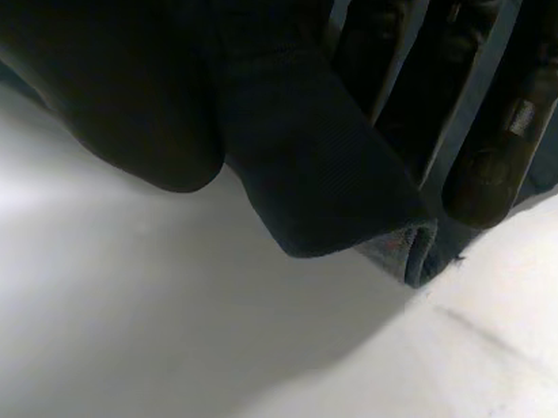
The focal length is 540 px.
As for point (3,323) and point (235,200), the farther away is point (235,200).
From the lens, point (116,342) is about fifteen centimetres away.
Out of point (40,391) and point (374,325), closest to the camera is point (40,391).
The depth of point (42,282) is fifteen centimetres.
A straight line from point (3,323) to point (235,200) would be eight centimetres long.
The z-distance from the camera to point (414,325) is twenty centimetres.
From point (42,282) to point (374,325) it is eleven centimetres.
